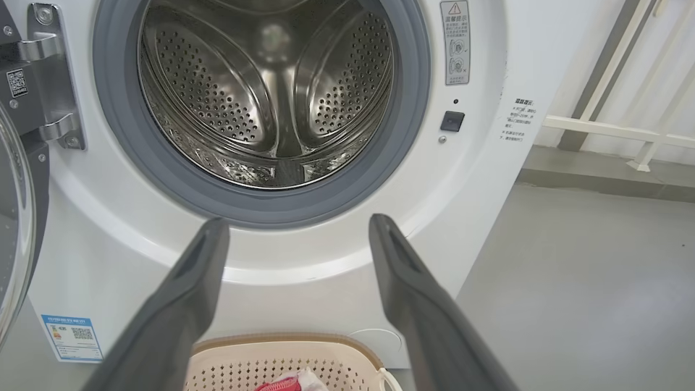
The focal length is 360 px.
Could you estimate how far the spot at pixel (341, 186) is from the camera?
about 42.6 cm
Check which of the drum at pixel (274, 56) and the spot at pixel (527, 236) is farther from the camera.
the spot at pixel (527, 236)
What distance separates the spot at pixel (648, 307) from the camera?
about 90.5 cm
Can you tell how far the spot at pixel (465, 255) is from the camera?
about 48.2 cm
